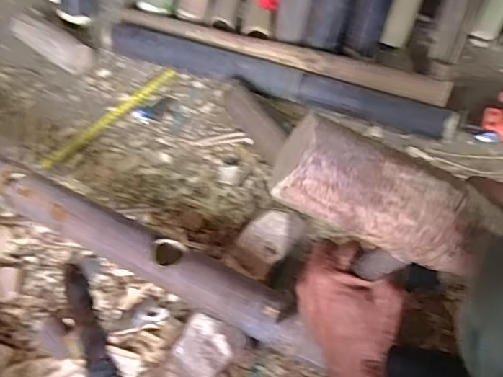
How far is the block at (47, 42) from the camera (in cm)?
89.2
